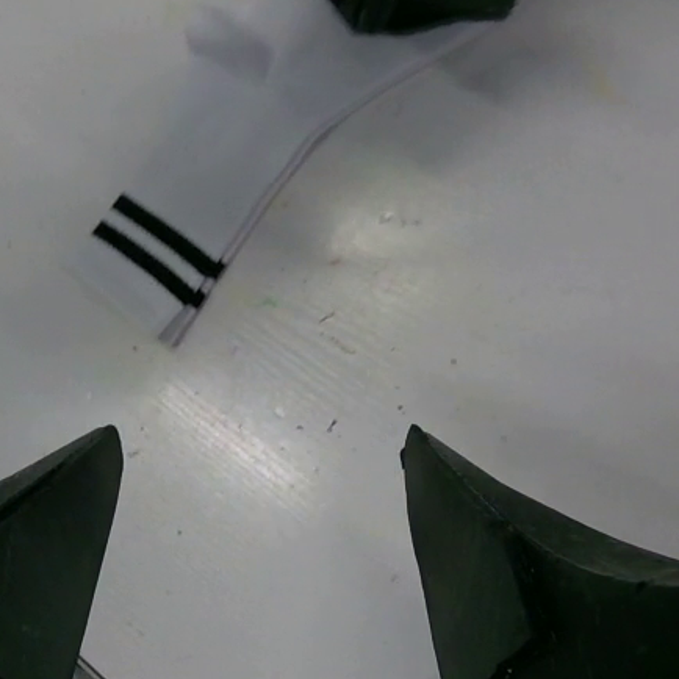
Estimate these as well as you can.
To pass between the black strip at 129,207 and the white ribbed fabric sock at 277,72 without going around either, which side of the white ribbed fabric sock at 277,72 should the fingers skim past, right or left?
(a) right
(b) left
(b)
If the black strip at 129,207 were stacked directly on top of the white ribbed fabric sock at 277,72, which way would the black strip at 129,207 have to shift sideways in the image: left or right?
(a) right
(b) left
(a)
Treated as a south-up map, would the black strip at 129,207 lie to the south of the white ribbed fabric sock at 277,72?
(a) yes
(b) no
(b)
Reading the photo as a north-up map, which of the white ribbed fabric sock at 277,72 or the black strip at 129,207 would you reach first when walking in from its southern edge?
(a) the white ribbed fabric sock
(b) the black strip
(b)
